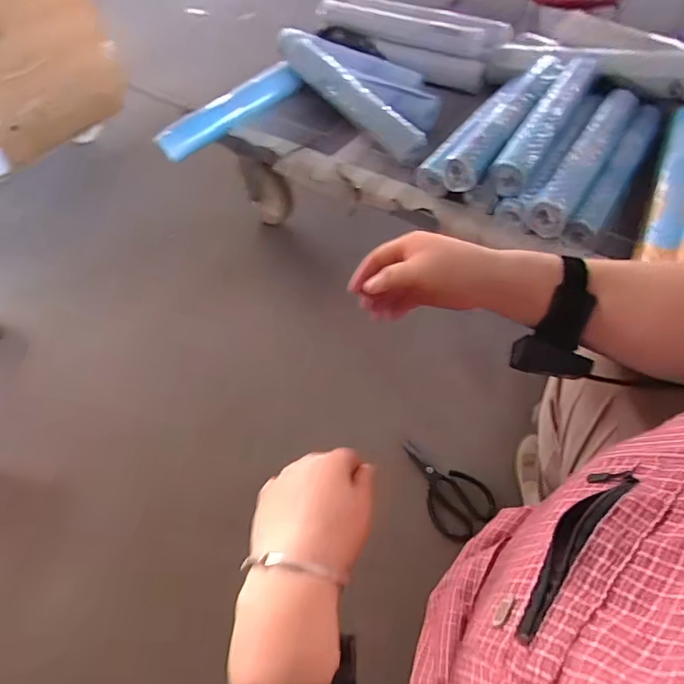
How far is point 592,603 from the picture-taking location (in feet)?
0.820

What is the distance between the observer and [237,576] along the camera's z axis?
2.964 ft

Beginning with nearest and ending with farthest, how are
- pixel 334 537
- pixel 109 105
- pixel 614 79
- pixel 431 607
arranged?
pixel 334 537 → pixel 431 607 → pixel 614 79 → pixel 109 105

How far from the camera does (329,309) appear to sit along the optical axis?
90.1cm

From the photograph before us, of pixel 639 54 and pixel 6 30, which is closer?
pixel 639 54

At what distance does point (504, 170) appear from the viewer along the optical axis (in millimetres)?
783

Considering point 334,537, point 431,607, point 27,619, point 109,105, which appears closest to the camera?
point 334,537

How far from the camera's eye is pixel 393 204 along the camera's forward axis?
931 millimetres

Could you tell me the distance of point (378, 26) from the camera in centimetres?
111.3

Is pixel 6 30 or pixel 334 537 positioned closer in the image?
pixel 334 537

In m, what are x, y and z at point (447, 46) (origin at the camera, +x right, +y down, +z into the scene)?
(0.228, -0.637, 1.042)

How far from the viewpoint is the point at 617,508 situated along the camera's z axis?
0.280 meters

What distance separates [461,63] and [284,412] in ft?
2.732

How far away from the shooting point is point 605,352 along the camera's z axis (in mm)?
456

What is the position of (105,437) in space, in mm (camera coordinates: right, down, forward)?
(-434, 175, 884)

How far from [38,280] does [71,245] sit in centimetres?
14.7

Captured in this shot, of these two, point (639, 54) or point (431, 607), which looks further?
point (639, 54)

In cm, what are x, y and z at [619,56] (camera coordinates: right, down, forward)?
(49.5, -50.9, 86.2)

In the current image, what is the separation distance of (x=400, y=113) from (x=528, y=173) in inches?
12.51

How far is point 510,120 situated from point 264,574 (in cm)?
82.8

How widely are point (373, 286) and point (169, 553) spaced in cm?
69.9

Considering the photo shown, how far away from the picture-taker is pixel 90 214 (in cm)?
146.7

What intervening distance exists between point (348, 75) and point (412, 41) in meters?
0.170
